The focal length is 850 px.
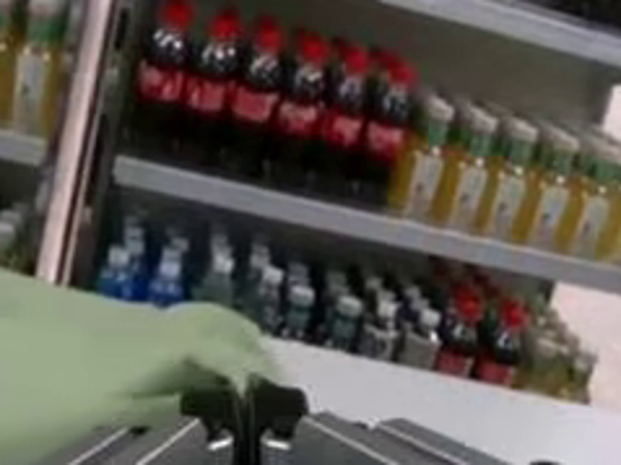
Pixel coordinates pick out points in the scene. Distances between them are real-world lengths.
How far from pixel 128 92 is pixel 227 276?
0.321m

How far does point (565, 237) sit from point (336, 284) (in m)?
0.377

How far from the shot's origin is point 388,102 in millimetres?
1318

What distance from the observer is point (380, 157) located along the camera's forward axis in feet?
4.400

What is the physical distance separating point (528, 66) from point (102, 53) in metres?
0.843

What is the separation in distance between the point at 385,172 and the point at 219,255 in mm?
296

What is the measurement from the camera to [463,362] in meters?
1.379

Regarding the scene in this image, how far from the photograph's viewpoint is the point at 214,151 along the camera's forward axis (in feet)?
4.337

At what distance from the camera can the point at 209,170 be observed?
4.211 feet

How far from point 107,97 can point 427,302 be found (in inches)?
26.01

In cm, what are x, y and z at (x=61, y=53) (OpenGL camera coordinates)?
(-37.3, 26.6, -126.1)

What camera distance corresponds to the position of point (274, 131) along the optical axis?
1.319 metres

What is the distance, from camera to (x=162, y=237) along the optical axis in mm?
1454

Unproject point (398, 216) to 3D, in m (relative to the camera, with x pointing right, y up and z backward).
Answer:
(0.136, 0.023, -1.337)

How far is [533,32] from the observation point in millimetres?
1340

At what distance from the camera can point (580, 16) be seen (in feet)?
4.456

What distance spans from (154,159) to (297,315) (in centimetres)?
33.0

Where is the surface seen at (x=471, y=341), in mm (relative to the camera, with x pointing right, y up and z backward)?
(257, -176, -1376)
